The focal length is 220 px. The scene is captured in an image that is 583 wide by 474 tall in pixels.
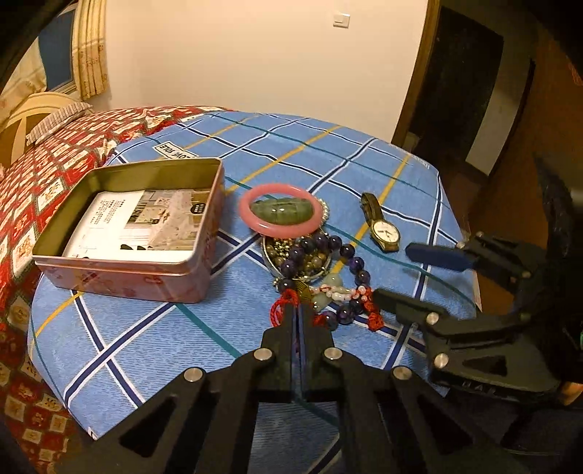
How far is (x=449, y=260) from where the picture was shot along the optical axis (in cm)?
14.5

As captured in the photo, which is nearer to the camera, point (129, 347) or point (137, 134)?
point (129, 347)

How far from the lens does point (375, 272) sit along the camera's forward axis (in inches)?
7.76

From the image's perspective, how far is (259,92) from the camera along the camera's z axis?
3.934 ft

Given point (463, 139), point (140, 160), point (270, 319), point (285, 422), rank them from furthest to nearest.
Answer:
1. point (463, 139)
2. point (140, 160)
3. point (270, 319)
4. point (285, 422)

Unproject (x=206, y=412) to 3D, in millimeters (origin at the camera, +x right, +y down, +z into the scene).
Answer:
(-29, 54, 56)

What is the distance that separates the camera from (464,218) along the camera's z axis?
1.475m

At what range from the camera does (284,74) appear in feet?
3.460

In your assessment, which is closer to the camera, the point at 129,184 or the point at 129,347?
the point at 129,347

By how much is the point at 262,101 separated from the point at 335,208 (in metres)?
1.393

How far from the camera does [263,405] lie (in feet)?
0.367

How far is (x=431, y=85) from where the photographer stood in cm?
127.7

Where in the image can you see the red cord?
[282,310]

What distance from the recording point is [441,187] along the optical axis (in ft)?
1.081

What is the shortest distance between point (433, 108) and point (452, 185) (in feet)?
2.619

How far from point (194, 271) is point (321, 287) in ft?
0.311

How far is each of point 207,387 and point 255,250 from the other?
5.84 inches

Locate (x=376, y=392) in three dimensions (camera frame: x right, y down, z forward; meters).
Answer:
(0.029, 0.048, 0.062)
